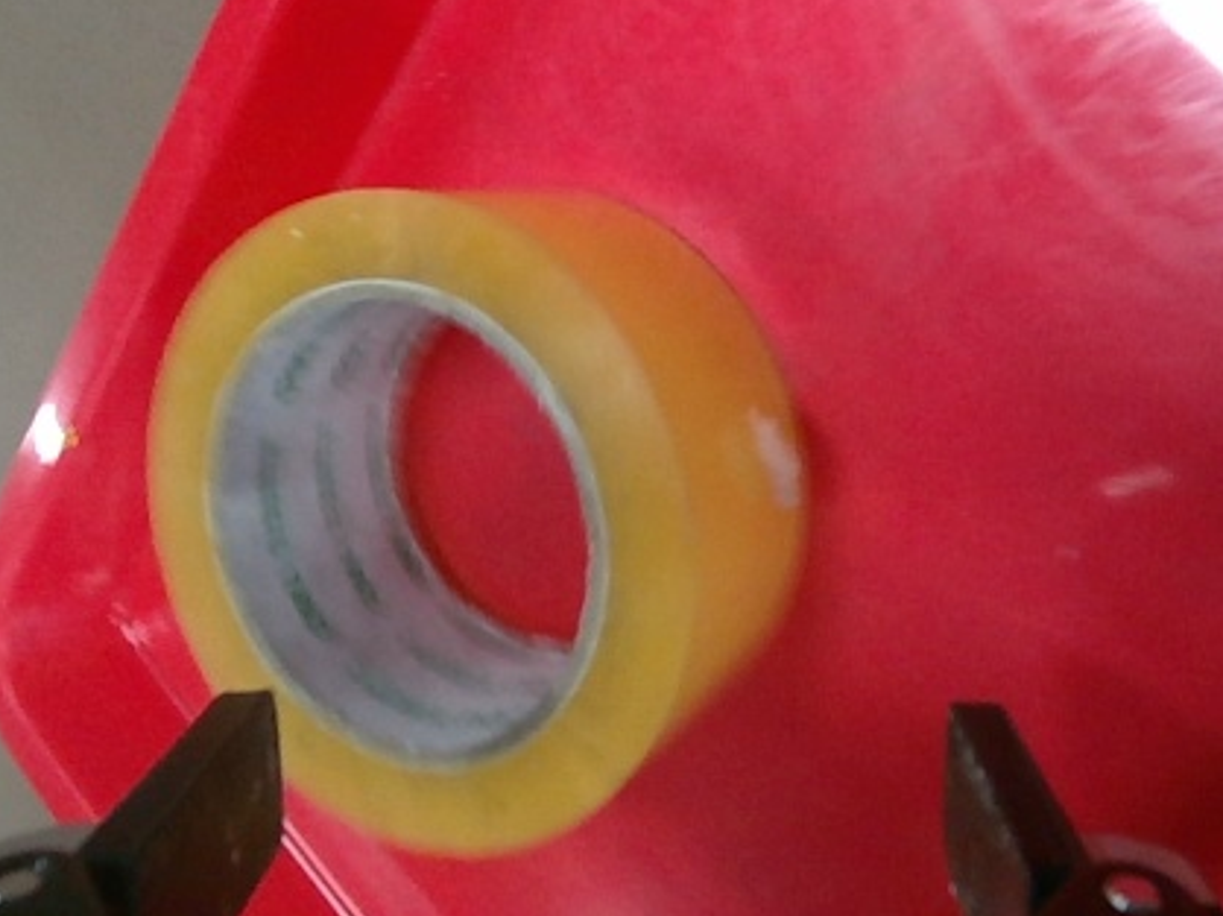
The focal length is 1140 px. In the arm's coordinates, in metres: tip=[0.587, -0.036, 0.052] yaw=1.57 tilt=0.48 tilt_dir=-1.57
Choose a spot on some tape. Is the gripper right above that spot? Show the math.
Tape: at (706, 458)
Going straight down, the gripper lands at: (651, 703)
Offset right in the image ~ 0.006 m
Offset up in the image ~ 0.036 m
Image right, in the arm's axes = (cos(yaw), sin(yaw)) = (cos(1.57), sin(1.57)) = (0.001, 1.000)
Image up, in the arm's axes = (-sin(yaw), cos(yaw)) = (-1.000, 0.001)
Move = offset right * image right + offset up * image up = 0.006 * (0.001, 1.000) + 0.036 * (-1.000, 0.001) = (-0.036, 0.006) m
Goal = tip + move = (0.587, -0.036) + (-0.036, 0.006) = (0.551, -0.030) m
Length of the move = sqrt((-0.036)**2 + 0.006**2) = 0.036 m
Lined up (within 0.02 m)? 0.036 >= 0.02, so no
